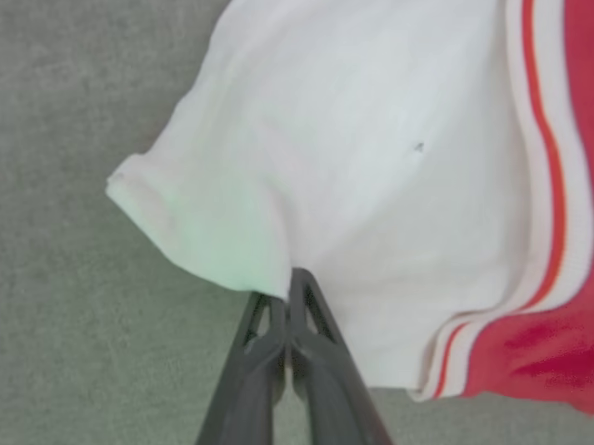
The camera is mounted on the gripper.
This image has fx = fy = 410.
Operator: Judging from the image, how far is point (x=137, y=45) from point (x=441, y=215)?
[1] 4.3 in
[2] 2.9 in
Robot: [1]
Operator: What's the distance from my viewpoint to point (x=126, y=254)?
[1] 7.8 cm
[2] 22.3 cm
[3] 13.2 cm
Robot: [3]
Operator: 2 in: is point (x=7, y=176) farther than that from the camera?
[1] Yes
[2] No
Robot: [1]
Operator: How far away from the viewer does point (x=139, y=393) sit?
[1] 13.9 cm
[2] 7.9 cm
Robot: [1]
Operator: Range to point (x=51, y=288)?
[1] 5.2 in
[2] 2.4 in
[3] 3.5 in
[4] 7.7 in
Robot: [1]
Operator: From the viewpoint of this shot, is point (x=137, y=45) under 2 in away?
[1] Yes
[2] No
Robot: [2]
